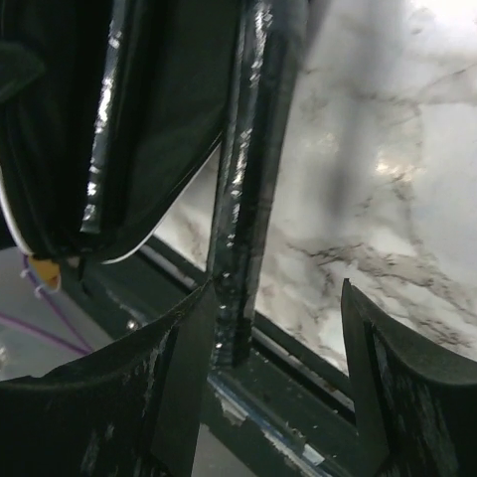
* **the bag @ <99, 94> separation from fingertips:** 13.5 centimetres
